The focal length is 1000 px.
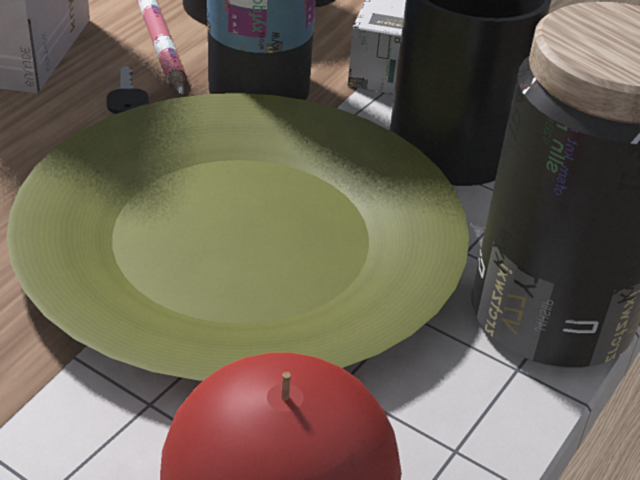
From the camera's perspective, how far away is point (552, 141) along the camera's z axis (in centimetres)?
36.5

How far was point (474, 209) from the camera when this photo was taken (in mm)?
515

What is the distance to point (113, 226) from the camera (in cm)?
48.0

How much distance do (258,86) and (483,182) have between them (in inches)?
5.34

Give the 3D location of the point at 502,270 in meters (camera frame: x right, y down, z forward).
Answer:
(0.075, 0.013, 0.414)

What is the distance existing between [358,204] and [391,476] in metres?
0.208

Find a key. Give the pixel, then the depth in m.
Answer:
[126,94], 0.574 m

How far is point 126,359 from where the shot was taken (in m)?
0.397

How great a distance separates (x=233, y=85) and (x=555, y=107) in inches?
9.61

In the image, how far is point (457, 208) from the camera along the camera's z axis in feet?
1.597

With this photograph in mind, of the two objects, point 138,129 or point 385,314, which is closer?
point 385,314

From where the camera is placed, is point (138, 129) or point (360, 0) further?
point (360, 0)

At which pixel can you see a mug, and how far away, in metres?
(461, 80), 0.491 metres

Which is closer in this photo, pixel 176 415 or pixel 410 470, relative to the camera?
pixel 176 415

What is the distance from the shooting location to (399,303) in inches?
17.22

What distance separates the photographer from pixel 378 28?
57.5 cm

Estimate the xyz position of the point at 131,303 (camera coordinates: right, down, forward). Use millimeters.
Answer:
(-82, 28, 435)

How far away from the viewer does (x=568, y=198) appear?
1.224ft

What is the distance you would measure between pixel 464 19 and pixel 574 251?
0.141 m
